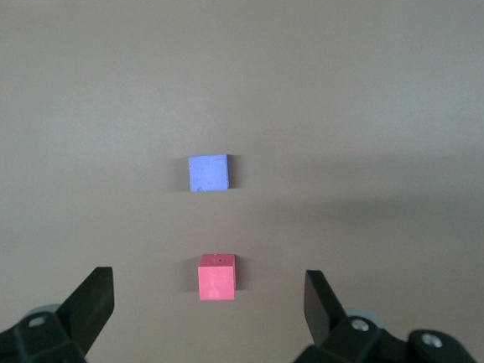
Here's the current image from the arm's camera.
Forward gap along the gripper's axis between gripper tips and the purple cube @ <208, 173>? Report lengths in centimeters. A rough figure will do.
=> 37 cm
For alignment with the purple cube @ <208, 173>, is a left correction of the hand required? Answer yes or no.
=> yes
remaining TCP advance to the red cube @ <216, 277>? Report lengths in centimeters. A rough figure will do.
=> 37 cm
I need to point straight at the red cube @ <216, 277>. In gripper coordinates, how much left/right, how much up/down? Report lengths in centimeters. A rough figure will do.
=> left by 1 cm; down by 16 cm
